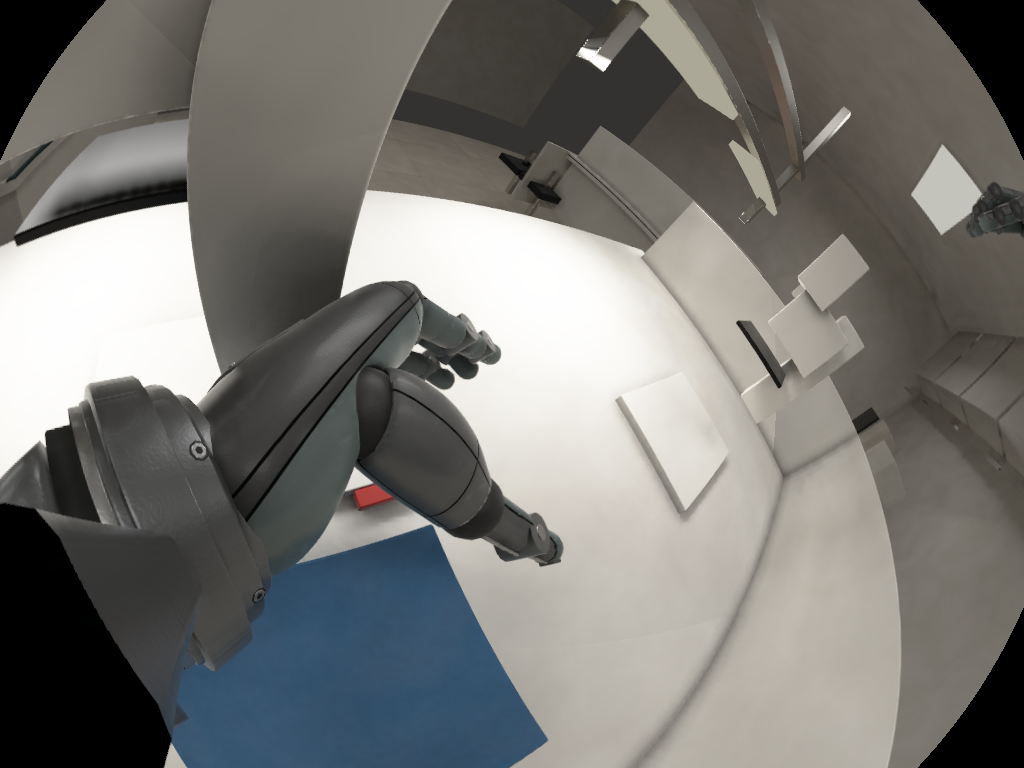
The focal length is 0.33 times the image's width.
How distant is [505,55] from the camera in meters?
5.108

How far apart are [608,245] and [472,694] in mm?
1225

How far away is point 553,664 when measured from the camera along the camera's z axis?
0.279 metres

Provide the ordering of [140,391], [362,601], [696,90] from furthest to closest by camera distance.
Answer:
[696,90]
[362,601]
[140,391]

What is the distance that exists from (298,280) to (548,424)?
395 mm

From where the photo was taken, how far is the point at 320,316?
8.6 centimetres

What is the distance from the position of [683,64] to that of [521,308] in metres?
0.650

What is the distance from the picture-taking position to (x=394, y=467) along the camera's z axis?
86 millimetres

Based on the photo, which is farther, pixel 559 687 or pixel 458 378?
pixel 458 378

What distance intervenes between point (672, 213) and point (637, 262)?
38.24 inches

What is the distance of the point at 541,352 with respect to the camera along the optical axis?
0.556 metres

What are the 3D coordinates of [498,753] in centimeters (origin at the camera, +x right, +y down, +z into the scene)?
(-0.8, 22.8, 11.7)

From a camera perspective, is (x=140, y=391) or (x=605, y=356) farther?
(x=605, y=356)

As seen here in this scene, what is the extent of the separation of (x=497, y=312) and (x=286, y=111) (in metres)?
0.499

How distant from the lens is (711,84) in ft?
1.319

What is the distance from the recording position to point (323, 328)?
3.18 inches

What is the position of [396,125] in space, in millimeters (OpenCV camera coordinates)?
(-1524, -3410, 3341)

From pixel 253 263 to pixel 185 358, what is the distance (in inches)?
11.04

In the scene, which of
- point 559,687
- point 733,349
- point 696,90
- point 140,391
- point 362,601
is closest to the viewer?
point 140,391

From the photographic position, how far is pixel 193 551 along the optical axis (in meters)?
0.030

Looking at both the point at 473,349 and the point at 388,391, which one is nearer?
the point at 388,391

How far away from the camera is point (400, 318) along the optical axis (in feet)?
0.362

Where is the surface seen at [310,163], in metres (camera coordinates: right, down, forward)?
(-0.068, -0.075, 0.082)
